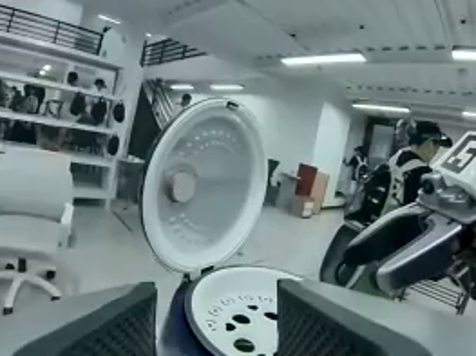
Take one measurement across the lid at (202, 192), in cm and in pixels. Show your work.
Physical size: about 25.9 cm
Edge pixels: (193, 270), (215, 97)
Size in the image = sqrt((215 - 193)^2 + (270 - 97)^2) = 174 px
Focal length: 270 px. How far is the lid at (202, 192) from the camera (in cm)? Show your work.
Depth = focal length * physical size / size in the image = 270 * 25.9 / 174 = 40.2 cm
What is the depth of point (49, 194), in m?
1.630
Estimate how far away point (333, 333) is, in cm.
6.4
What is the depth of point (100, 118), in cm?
313.1
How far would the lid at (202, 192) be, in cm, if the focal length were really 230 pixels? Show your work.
Depth = focal length * physical size / size in the image = 230 * 25.9 / 174 = 34.2 cm
